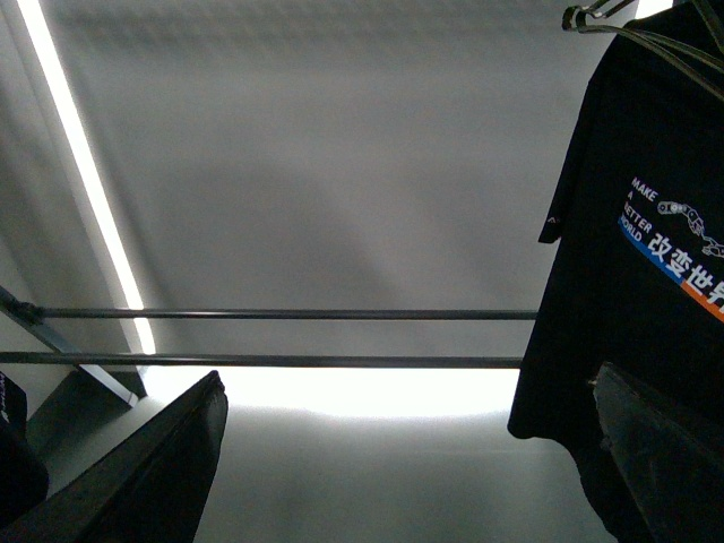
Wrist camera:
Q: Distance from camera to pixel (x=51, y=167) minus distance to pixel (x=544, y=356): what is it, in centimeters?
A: Approximately 42.4 centimetres
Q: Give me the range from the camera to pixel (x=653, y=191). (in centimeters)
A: Approximately 58.0 centimetres
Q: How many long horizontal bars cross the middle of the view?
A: Two
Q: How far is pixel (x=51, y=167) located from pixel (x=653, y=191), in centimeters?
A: Approximately 139.8 centimetres
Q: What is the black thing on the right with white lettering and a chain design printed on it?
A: A black T-shirt
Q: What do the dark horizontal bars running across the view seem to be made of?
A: Metal
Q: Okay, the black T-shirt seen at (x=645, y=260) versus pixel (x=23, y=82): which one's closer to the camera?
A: The black T-shirt seen at (x=645, y=260)
